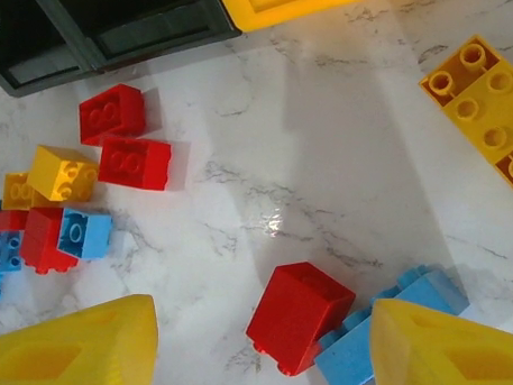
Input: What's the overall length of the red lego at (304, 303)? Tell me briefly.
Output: Around 46 millimeters, longest side.
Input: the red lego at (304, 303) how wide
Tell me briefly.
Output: Close to 32 millimeters.
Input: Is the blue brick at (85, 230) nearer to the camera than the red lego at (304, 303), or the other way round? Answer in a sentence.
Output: That would be the red lego.
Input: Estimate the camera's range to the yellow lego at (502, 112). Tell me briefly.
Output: 176 millimeters.
